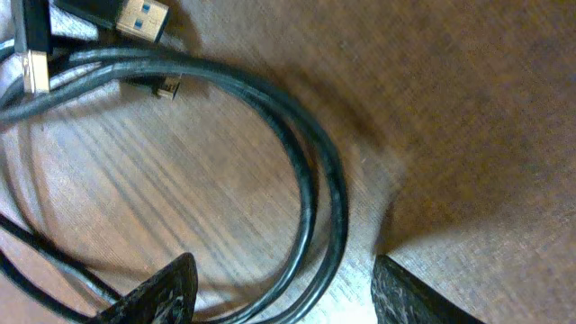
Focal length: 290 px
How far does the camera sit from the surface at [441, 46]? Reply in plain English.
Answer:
Roughly 8.0 cm from the viewpoint.
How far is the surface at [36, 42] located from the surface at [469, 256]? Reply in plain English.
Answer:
Roughly 15.9 cm.
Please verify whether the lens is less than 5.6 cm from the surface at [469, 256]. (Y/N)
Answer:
N
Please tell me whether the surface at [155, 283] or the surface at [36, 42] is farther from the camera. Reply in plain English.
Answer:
The surface at [36, 42] is the farther one.
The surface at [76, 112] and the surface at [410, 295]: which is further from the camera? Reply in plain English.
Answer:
The more distant is the surface at [76, 112].
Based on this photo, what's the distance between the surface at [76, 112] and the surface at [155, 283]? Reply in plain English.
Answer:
approx 9.5 cm
